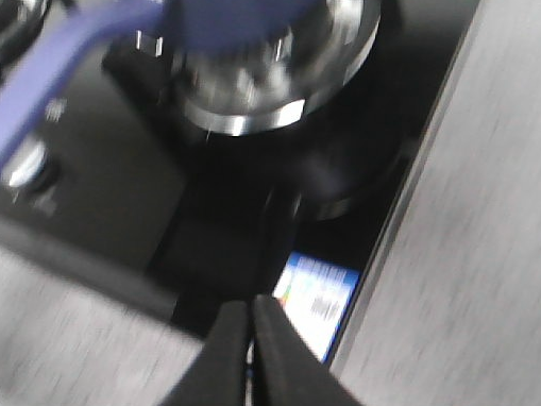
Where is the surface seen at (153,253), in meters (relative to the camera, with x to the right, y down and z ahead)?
(-0.083, 0.036, 0.365)

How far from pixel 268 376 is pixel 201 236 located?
27.7 centimetres

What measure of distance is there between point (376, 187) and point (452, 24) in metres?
0.143

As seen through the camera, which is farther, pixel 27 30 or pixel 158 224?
pixel 27 30

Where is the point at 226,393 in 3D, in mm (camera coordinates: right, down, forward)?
(-6, 28, 78)

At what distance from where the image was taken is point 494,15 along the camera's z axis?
0.374 metres

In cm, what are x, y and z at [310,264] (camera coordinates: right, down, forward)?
(2.4, 3.7, 31.4)

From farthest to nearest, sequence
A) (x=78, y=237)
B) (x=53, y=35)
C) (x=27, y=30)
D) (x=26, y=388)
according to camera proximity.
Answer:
(x=27, y=30) > (x=78, y=237) > (x=26, y=388) > (x=53, y=35)

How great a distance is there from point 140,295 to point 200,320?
0.053 m

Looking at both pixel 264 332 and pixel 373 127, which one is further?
pixel 373 127

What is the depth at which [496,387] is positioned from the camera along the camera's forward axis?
249 millimetres

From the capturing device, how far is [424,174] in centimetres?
32.5

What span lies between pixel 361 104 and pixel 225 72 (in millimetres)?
106

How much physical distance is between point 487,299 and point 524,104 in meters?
0.130

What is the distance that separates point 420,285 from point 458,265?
0.90 inches

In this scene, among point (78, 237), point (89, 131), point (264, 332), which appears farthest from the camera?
point (89, 131)

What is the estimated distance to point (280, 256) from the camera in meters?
0.325

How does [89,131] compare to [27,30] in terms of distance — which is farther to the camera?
[27,30]

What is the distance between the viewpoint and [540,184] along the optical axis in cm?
29.5

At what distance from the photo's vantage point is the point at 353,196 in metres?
0.329

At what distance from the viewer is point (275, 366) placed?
0.086m

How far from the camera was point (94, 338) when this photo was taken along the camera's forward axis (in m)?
0.348

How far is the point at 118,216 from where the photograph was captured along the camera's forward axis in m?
0.399
